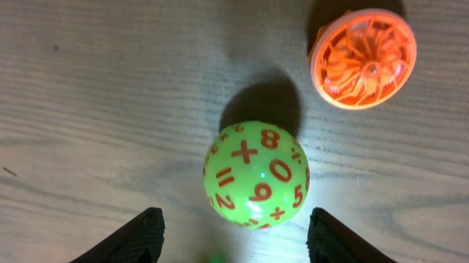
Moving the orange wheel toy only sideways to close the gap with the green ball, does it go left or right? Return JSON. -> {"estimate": "left"}
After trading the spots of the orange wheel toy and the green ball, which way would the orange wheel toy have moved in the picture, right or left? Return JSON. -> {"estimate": "left"}
